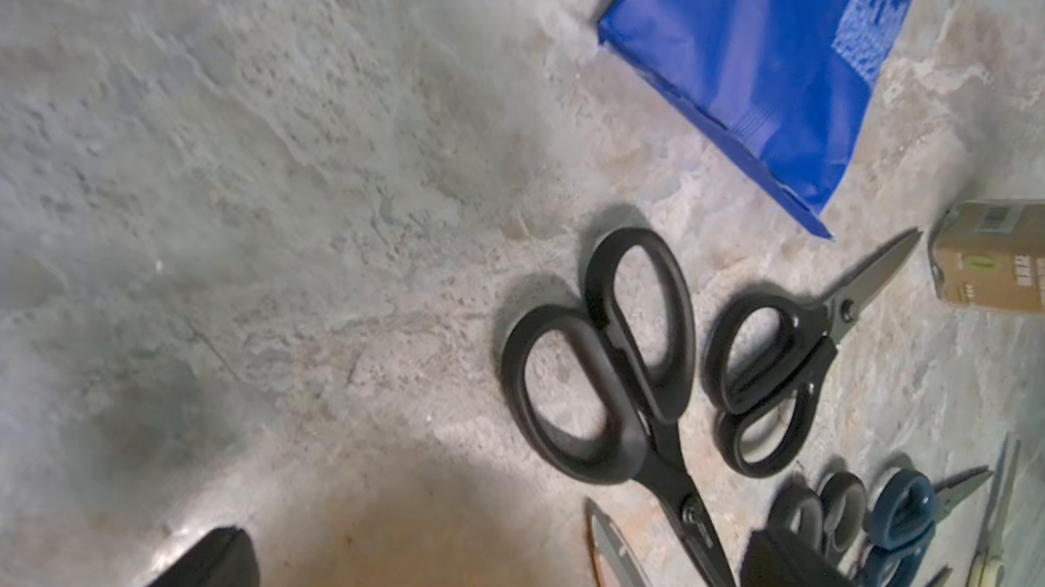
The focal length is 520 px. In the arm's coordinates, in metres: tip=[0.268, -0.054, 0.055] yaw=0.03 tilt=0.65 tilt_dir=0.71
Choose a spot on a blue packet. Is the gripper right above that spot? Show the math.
Blue packet: pixel (758, 15)
Spot straight below the gripper: (406, 453)
Error right in the image ≈ 0.103 m
Error up in the image ≈ 0.114 m
Image right, in the arm's axes = (cos(yaw), sin(yaw)) = (cos(0.03), sin(0.03)) = (1.000, 0.030)
Image up, in the arm's axes = (-sin(yaw), cos(yaw)) = (-0.030, 1.000)
Move = error right * image right + error up * image up = 0.103 * (1.000, 0.030) + 0.114 * (-0.030, 1.000) = (0.100, 0.117) m
Goal = tip + move = (0.268, -0.054) + (0.100, 0.117) = (0.368, 0.063) m
Distance to move = sqrt(0.100^2 + 0.117^2) = 0.154 m
Lined up (within 0.02 m)? 0.154 >= 0.02, so no
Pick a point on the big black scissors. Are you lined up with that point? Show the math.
Big black scissors: pixel (634, 449)
Spot straight below the gripper: (406, 453)
Error right in the image ≈ 0.070 m
Error up in the image ≈ -0.010 m
Image right, in the arm's axes = (cos(yaw), sin(yaw)) = (cos(0.03), sin(0.03)) = (1.000, 0.030)
Image up, in the arm's axes = (-sin(yaw), cos(yaw)) = (-0.030, 1.000)
Move = error right * image right + error up * image up = 0.070 * (1.000, 0.030) + (-0.010) * (-0.030, 1.000) = (0.070, -0.008) m
Goal = tip + move = (0.268, -0.054) + (0.070, -0.008) = (0.338, -0.062) m
Distance to move = sqrt(0.070^2 + (-0.008)^2) = 0.070 m
Lined up (within 0.02 m)? 0.070 >= 0.02, so no
